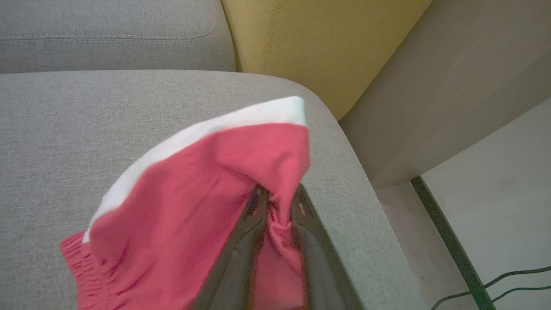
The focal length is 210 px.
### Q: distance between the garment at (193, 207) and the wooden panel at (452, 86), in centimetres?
Approximately 47.1 cm.

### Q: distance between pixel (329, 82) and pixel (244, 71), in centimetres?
Approximately 17.5 cm.

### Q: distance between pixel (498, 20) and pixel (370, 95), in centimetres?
Approximately 25.8 cm.

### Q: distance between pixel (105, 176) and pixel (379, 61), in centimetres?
Approximately 48.3 cm.

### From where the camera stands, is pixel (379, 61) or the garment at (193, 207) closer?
The nearer one is the garment at (193, 207).

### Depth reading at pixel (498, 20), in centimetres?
About 28.6 cm from the camera.

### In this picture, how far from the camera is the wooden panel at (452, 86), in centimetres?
36.5 cm or so.

